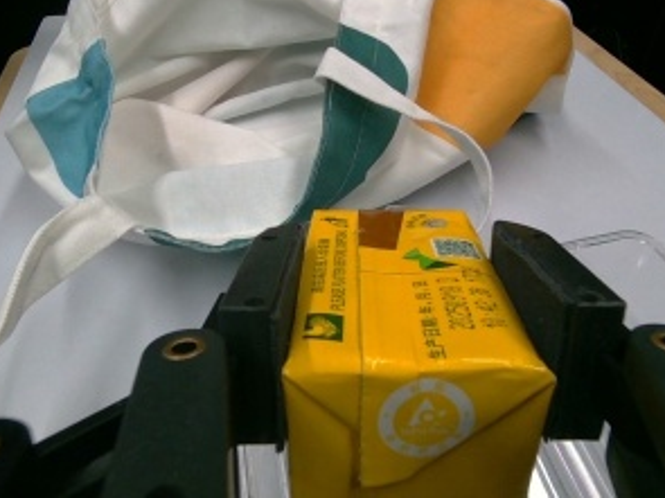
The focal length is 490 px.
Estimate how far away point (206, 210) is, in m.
0.26
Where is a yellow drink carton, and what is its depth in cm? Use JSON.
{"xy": [420, 379], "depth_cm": 6.6}
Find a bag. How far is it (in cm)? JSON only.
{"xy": [251, 98], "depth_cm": 36.8}
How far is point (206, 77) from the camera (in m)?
0.37
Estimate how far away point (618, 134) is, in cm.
37.3
